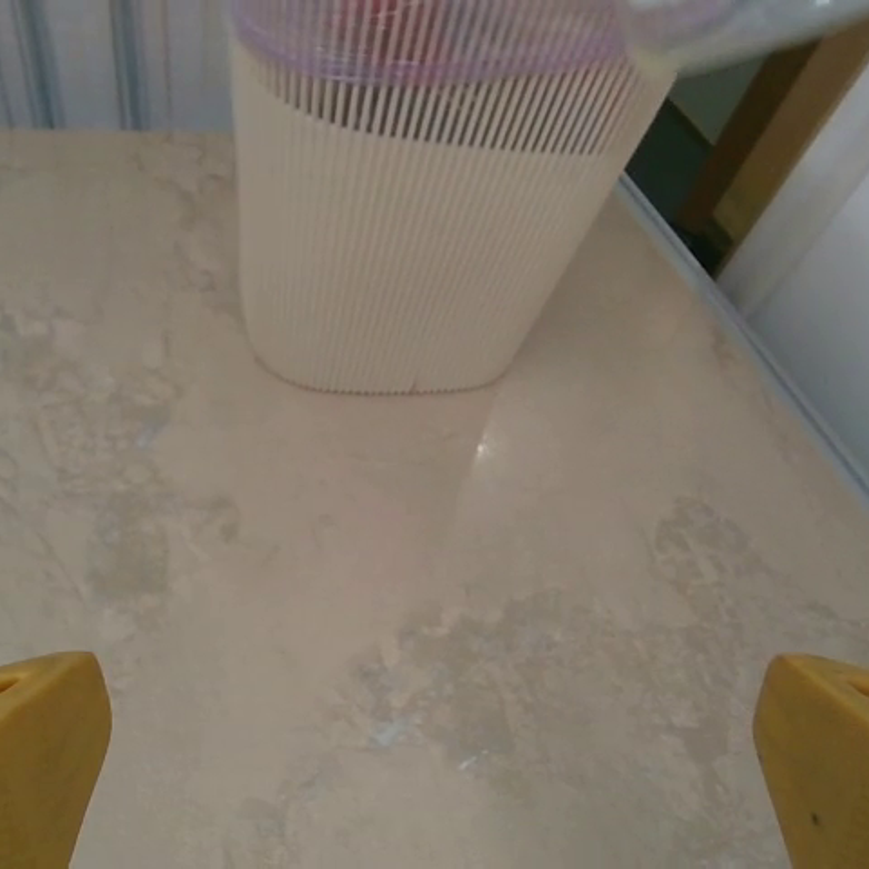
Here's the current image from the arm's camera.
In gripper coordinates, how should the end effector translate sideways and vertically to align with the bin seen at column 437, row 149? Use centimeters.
Move the gripper 0.1 cm right and 4.1 cm up.
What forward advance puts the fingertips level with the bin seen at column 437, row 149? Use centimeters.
About 28.1 cm, forward only.
